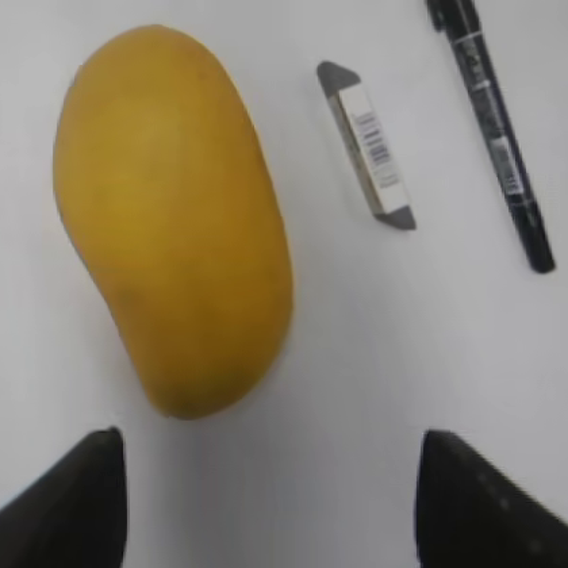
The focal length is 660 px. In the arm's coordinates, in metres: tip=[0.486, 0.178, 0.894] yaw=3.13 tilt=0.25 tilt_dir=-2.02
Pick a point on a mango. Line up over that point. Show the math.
Mango: at (164, 188)
Where the gripper would land: (236, 377)
Offset right in the image ≈ -0.021 m
Offset up in the image ≈ 0.056 m
Image right, in the arm's axes = (cos(yaw), sin(yaw)) = (cos(3.13), sin(3.13)) = (-1.000, 0.012)
Image up, in the arm's axes = (-sin(yaw), cos(yaw)) = (-0.012, -1.000)
Move = offset right × image right + offset up × image up = -0.021 × (-1.000, 0.012) + 0.056 × (-0.012, -1.000) = (0.020, -0.056) m
Target = tip + move = (0.486, 0.178) + (0.020, -0.056) = (0.506, 0.122) m
Distance to move = √(0.020² + (-0.056)²) = 0.059 m
Lined up before moving (within 0.02 m)? 0.059 ≥ 0.02, so no
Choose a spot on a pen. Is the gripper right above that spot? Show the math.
Pen: at (513, 168)
Where the gripper would land: (236, 377)
Offset right in the image ≈ 0.104 m
Offset up in the image ≈ 0.065 m
Image right, in the arm's axes = (cos(yaw), sin(yaw)) = (cos(3.13), sin(3.13)) = (-1.000, 0.012)
Image up, in the arm's axes = (-sin(yaw), cos(yaw)) = (-0.012, -1.000)
Move = offset right × image right + offset up × image up = 0.104 × (-1.000, 0.012) + 0.065 × (-0.012, -1.000) = (-0.105, -0.064) m
Target = tip + move = (0.486, 0.178) + (-0.105, -0.064) = (0.381, 0.114) m
Distance to move = √((-0.105)² + (-0.064)²) = 0.123 m
Lined up (within 0.02 m)? 0.123 ≥ 0.02, so no
